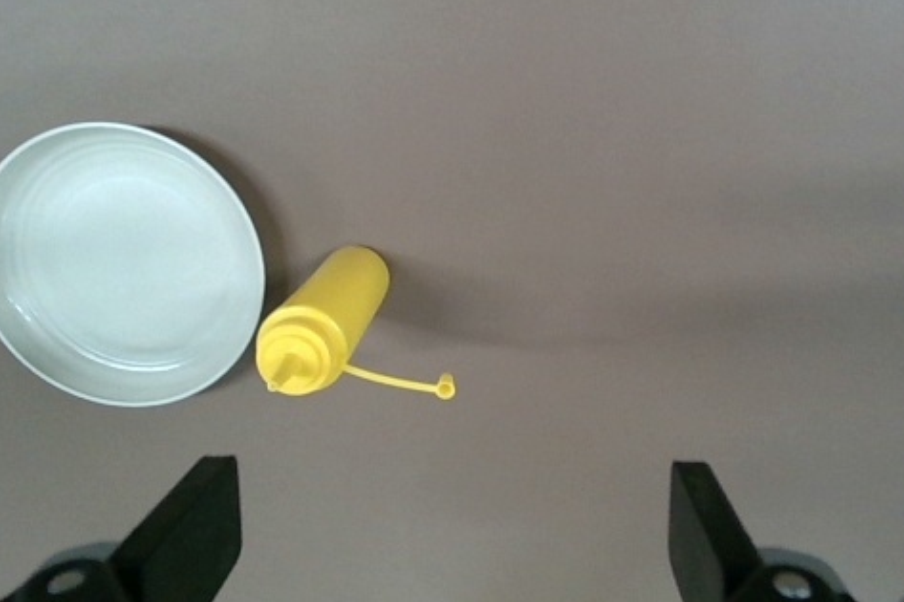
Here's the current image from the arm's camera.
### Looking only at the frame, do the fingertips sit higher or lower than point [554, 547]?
Higher.

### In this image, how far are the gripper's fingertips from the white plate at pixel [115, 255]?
43.5 cm.

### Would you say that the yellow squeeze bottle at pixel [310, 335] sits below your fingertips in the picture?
No.

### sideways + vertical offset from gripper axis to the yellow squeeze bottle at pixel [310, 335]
Left 8.7 cm; down 2.7 cm.

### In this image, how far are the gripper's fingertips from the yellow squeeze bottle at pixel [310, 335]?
22.6 cm.

